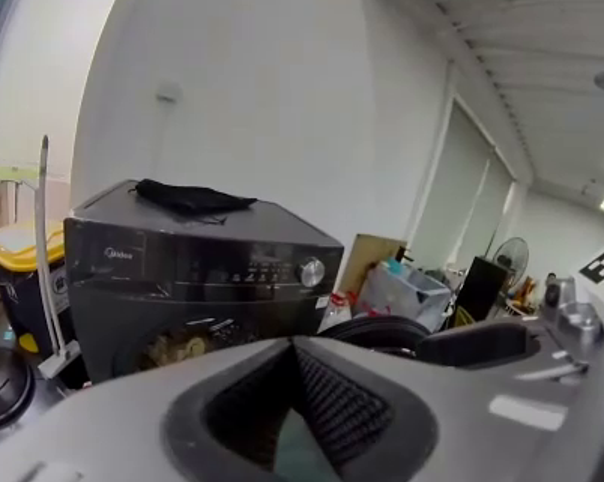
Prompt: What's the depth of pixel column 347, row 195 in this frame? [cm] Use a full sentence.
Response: From the viewpoint of this photo, pixel column 347, row 195 is 143.6 cm away.

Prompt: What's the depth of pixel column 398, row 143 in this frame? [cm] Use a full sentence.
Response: From the viewpoint of this photo, pixel column 398, row 143 is 151.1 cm away.

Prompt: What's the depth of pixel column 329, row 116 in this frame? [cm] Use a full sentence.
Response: From the viewpoint of this photo, pixel column 329, row 116 is 117.3 cm away.

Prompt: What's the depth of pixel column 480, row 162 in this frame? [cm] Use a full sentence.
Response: From the viewpoint of this photo, pixel column 480, row 162 is 253.9 cm away.

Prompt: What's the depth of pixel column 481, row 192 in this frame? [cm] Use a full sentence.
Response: From the viewpoint of this photo, pixel column 481, row 192 is 281.6 cm away.

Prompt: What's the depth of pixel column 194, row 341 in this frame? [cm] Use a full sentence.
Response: From the viewpoint of this photo, pixel column 194, row 341 is 73.2 cm away.

